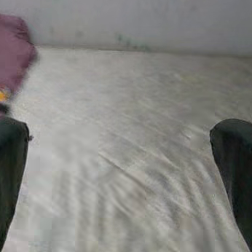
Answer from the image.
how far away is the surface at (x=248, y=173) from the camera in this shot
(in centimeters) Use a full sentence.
The surface at (x=248, y=173) is at a depth of 8.6 cm.

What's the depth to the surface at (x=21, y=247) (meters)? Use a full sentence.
The surface at (x=21, y=247) is at a depth of 0.494 m.

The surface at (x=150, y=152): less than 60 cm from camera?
no

